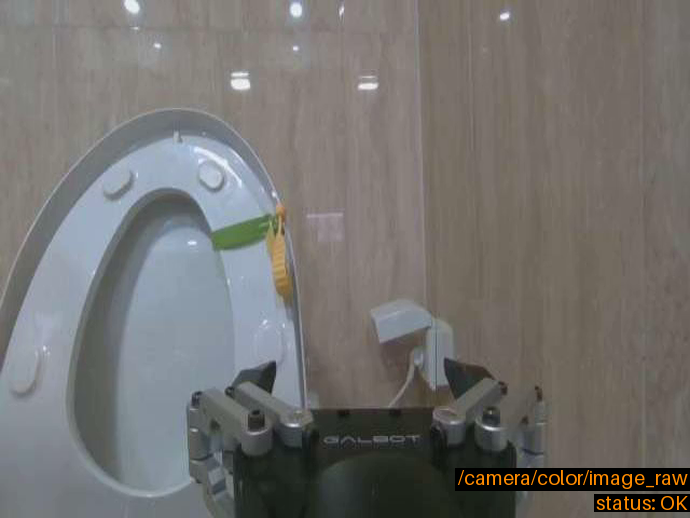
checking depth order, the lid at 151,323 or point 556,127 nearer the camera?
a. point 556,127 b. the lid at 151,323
a
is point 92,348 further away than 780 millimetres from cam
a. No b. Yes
a
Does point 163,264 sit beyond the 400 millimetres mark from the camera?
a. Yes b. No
a
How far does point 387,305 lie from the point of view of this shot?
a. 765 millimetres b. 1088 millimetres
a
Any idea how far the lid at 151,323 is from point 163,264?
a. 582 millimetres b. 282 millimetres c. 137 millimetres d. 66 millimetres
d
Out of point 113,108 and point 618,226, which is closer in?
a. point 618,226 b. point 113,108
a
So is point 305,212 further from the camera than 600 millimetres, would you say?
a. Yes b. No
a
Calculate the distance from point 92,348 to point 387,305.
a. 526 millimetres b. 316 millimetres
a
